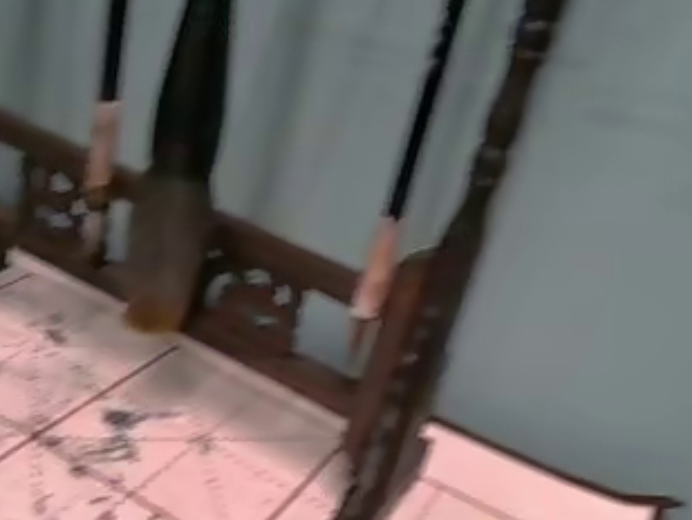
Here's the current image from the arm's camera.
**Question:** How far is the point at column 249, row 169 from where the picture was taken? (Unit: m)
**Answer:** ~0.455 meters

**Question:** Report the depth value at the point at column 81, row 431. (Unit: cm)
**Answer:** ~36.3 centimeters

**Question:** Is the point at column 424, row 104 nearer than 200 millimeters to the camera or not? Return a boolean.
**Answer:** False

